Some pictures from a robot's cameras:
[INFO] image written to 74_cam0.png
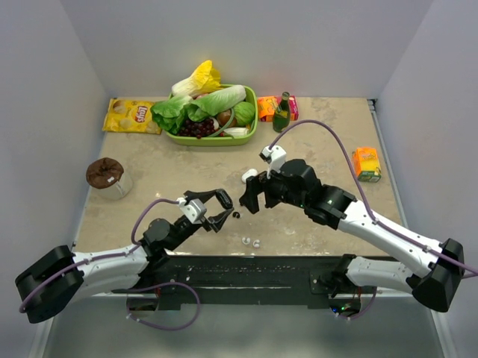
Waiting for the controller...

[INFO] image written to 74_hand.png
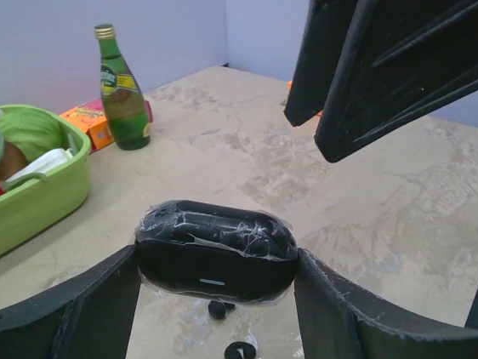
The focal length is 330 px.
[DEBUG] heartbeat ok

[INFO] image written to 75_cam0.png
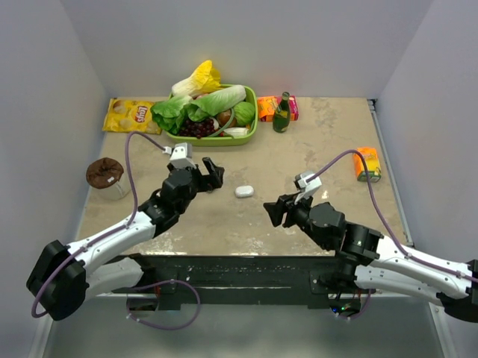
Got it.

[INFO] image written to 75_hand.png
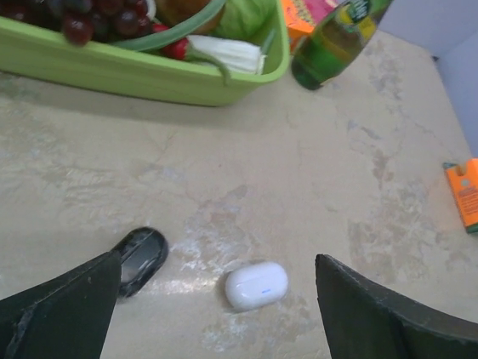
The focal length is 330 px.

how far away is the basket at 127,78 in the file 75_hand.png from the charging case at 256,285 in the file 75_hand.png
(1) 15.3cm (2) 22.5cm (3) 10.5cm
2

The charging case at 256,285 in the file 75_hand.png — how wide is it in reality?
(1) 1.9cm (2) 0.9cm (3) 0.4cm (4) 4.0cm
4

